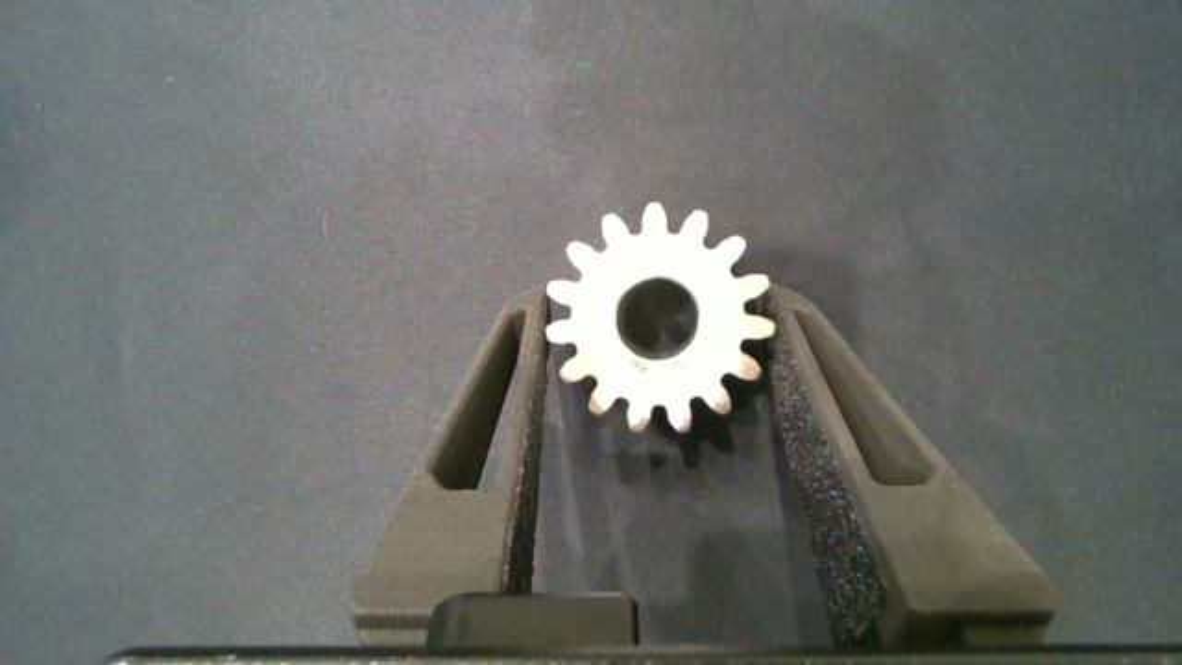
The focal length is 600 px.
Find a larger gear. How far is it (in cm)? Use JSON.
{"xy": [621, 324], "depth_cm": 11.3}
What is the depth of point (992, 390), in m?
0.126
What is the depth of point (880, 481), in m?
0.084
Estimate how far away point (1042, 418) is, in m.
0.125
